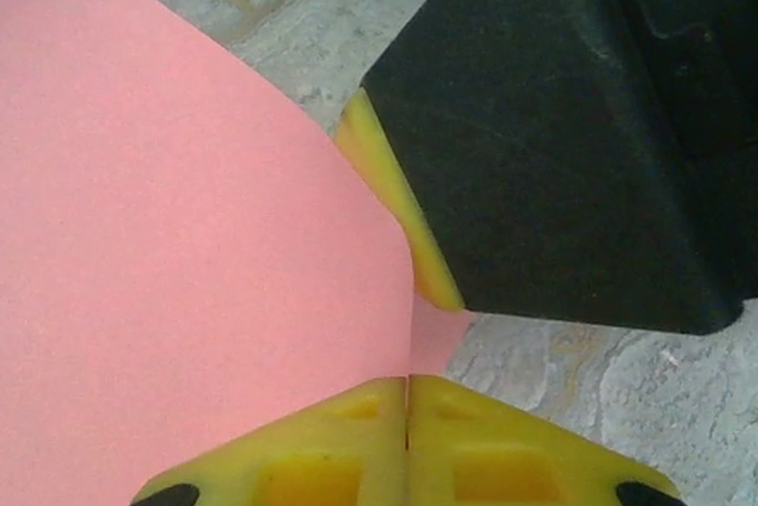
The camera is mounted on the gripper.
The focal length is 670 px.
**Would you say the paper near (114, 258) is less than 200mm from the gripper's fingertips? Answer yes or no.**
Yes.

